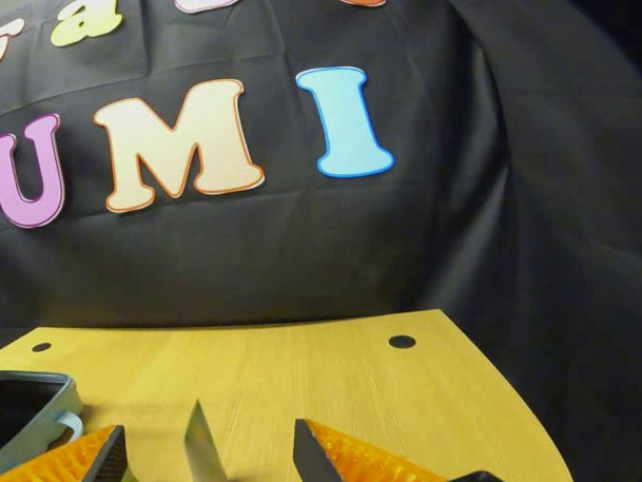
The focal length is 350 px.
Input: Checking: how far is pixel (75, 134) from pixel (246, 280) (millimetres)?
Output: 598
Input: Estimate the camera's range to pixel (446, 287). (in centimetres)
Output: 83.6
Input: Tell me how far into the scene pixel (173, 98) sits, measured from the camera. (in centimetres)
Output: 68.7
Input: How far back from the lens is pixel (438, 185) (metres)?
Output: 0.795
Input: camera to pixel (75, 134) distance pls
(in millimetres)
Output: 639
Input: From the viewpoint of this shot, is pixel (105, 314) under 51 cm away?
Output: No
